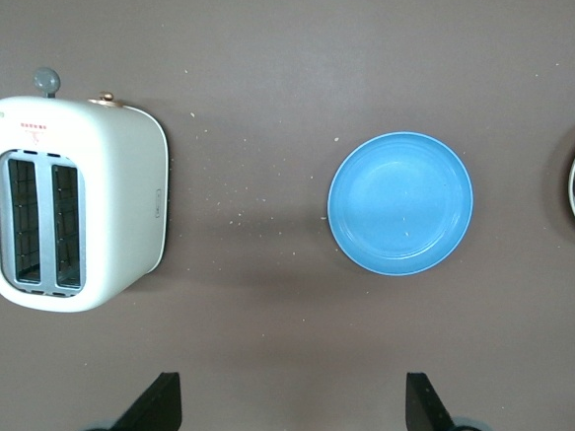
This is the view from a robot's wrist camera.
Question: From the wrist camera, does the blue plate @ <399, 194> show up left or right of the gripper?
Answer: right

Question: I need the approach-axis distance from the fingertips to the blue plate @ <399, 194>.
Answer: 15.1 inches

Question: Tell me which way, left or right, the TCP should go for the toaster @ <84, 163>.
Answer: left

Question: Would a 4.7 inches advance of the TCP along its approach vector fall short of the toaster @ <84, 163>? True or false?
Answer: true

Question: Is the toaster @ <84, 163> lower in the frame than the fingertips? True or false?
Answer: false

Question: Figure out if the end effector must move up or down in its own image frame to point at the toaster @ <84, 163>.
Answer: up

